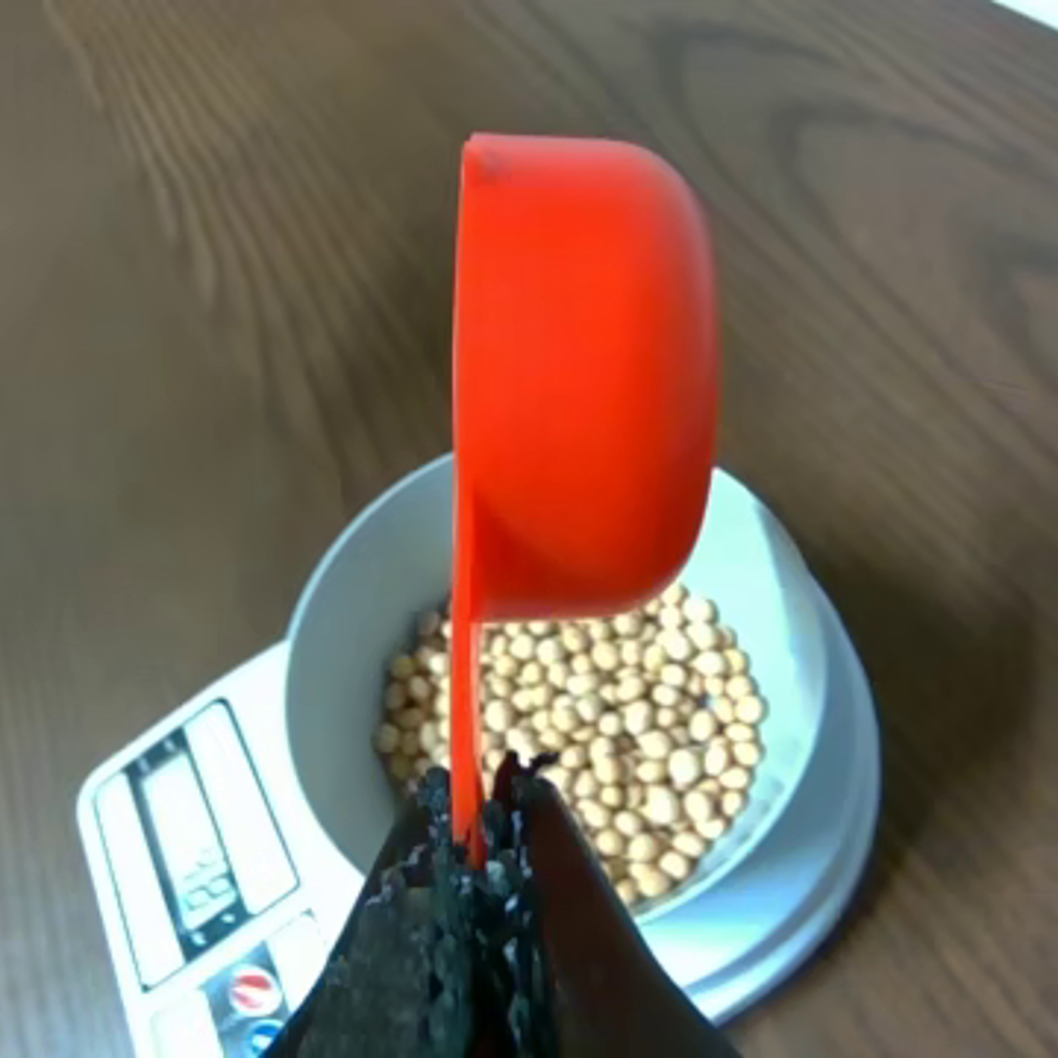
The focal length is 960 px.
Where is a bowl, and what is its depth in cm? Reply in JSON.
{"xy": [383, 574], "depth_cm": 24.8}
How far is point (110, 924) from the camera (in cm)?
28.0
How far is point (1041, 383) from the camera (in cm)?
30.4
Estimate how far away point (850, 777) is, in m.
0.223
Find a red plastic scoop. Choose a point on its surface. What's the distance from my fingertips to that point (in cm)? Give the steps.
Where the fingertips would meet: pixel (453, 874), depth ~ 9.5 cm
Red plastic scoop: pixel (586, 333), depth ~ 10.5 cm
Ahead = object depth - fingertip depth = 10.5 - 9.5 = 1.0 cm
Right of the fingertips ~ 1.5 cm
Down from the fingertips ~ -5.6 cm
Total distance = sqrt(ahead**2 + right**2 + down**2) = sqrt(1.0**2 + 1.5**2 + (-5.6)**2) = 5.9 cm
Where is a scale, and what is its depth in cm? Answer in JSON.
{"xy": [224, 886], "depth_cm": 27.2}
